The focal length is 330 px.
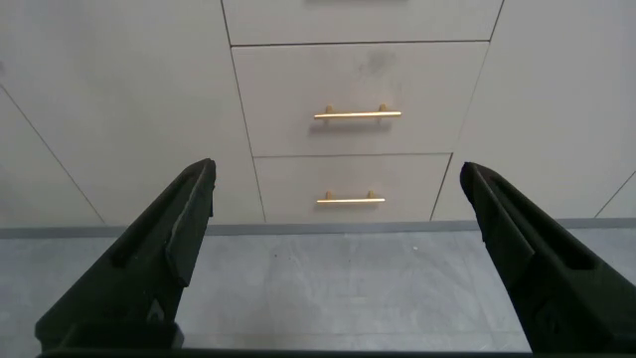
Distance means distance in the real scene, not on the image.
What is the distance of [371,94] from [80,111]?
511 millimetres

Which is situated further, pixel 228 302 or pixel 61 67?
pixel 228 302

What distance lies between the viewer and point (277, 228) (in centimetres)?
85.3

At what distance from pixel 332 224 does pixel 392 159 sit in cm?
28.4

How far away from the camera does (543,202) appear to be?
778mm

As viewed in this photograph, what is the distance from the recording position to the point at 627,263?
812mm

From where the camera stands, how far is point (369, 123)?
0.601 metres

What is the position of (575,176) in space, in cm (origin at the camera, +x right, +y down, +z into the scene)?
(57.9, -0.3, 71.7)

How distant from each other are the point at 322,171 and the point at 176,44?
1.156 feet

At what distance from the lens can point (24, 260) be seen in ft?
2.768

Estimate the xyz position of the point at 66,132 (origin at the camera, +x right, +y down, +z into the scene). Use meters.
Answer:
(-0.465, -0.084, 0.599)

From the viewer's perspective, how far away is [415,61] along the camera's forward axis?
51.9 cm

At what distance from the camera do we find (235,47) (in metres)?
0.500

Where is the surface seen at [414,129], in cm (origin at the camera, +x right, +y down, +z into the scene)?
(18.7, -9.1, 61.5)

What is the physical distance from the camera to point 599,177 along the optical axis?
0.723m

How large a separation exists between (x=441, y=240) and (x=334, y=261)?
0.301 m

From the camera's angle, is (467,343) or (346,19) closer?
(346,19)

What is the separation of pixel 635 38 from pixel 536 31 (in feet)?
0.522

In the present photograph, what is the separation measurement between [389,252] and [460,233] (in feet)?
0.714

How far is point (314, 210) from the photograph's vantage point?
0.773m
